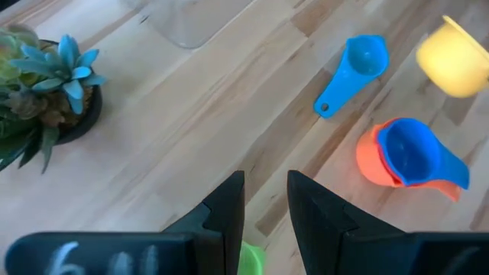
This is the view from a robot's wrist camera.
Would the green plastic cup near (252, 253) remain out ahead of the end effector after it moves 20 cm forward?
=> No
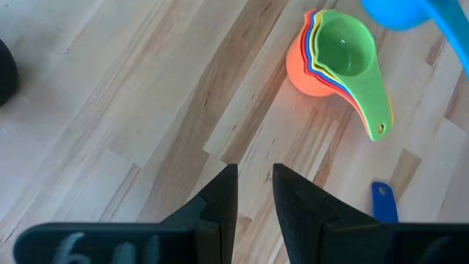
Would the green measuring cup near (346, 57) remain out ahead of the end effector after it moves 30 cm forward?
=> No
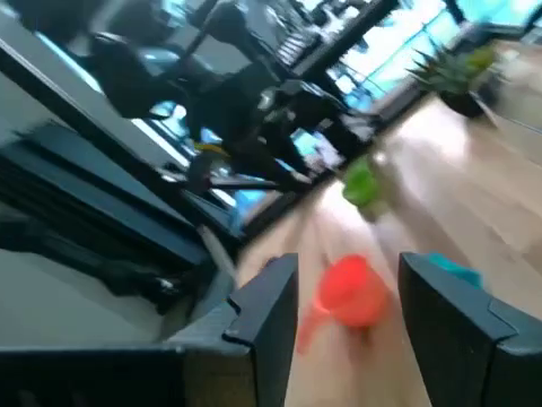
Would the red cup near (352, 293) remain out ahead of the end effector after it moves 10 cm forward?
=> Yes
